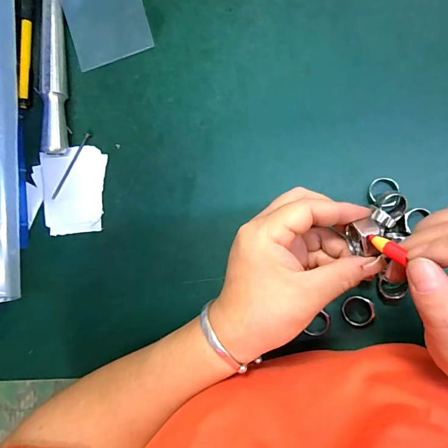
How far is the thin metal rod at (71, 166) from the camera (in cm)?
35.2
